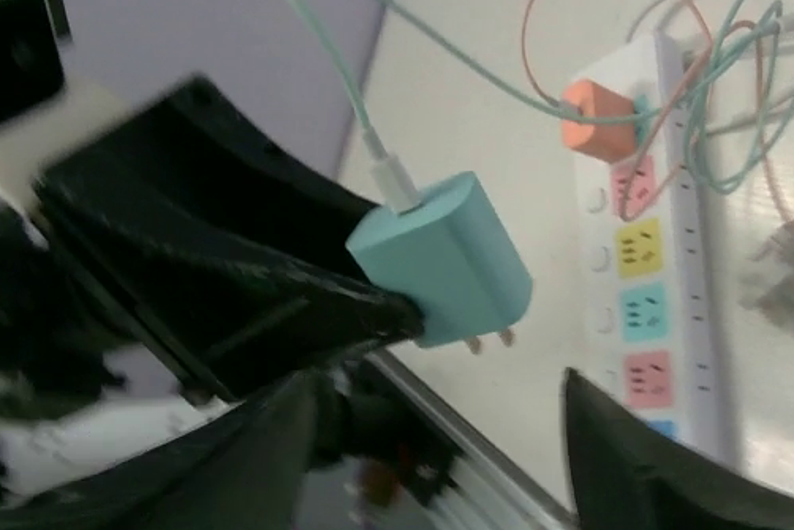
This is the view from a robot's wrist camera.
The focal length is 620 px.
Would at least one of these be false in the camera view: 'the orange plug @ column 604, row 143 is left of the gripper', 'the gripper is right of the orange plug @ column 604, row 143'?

Yes.

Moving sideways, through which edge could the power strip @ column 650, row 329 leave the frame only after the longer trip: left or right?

Left.

